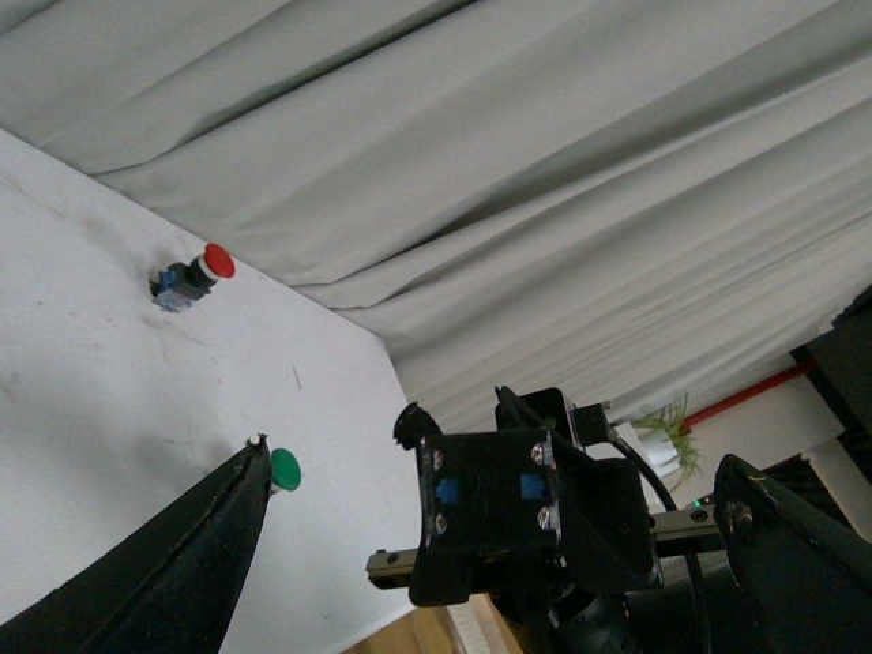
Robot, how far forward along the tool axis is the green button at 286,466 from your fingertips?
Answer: 26.6 centimetres
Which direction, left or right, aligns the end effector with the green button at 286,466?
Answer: left
